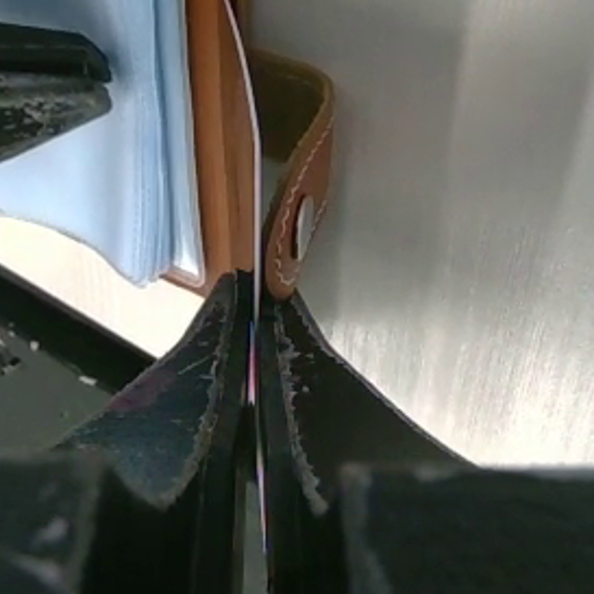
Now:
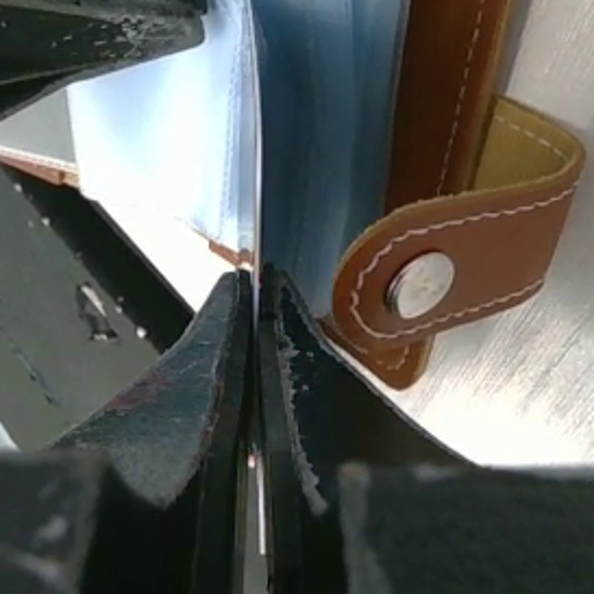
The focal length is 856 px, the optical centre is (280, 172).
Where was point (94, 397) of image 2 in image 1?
[21, 429]
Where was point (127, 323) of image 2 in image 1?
[22, 344]
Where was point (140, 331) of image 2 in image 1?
[33, 345]
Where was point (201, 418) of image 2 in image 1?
on the gripper
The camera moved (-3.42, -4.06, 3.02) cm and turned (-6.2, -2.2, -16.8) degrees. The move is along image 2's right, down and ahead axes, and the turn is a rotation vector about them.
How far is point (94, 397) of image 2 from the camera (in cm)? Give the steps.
Same point in image 1: (21, 429)
Lens distortion: small
With the camera's turn undone = (21, 429) rotated by (6.2, 2.2, 16.8) degrees = (13, 252)
Shift in y = 252 - 397 = -145 px
Pixels from centre = 252 - 172 = 80 px
Depth = (focal length * move down - pixels from centre * move ahead) / shift = (856 * (-4.06) - 80 * 3.02) / (-145) = (-3475.36 - 241.6) / (-145) = -3716.96 / (-145) = 25.6 cm
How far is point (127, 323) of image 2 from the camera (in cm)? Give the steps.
Same point in image 1: (22, 344)
Lens distortion: small
With the camera's turn undone = (22, 344) rotated by (6.2, 2.2, 16.8) degrees = (35, 174)
Shift in y = 174 - 323 = -149 px
Pixels from centre = 174 - 172 = 2 px
Depth = (focal length * move down - pixels from centre * move ahead) / shift = (856 * (-4.06) - 2 * 3.02) / (-149) = (-3475.36 - 6.04) / (-149) = -3481.4 / (-149) = 23.4 cm
